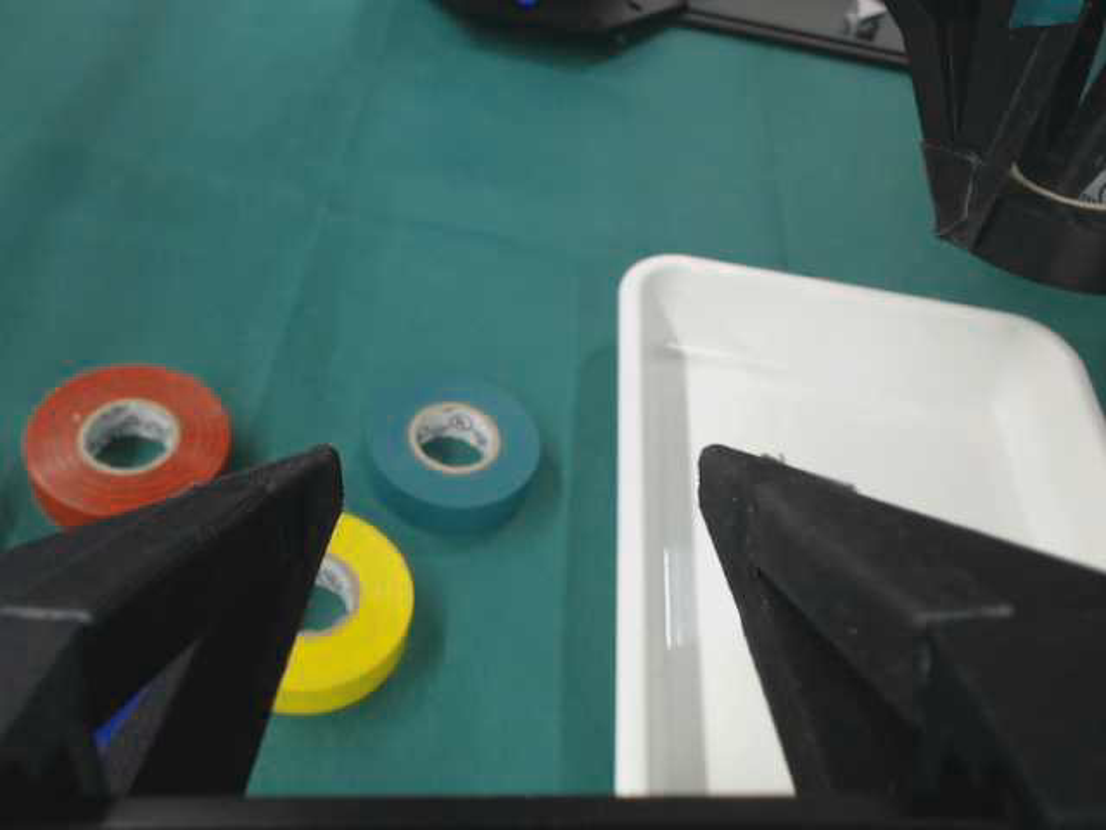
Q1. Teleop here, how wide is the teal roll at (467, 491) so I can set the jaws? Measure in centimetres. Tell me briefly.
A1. The real width of the teal roll at (467, 491) is roughly 6.7 centimetres.

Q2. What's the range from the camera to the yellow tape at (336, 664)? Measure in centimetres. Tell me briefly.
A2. From the viewpoint of this photo, the yellow tape at (336, 664) is 37.4 centimetres away.

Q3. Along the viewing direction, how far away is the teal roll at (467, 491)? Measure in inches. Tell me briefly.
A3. The distance from the camera to the teal roll at (467, 491) is 17.0 inches.

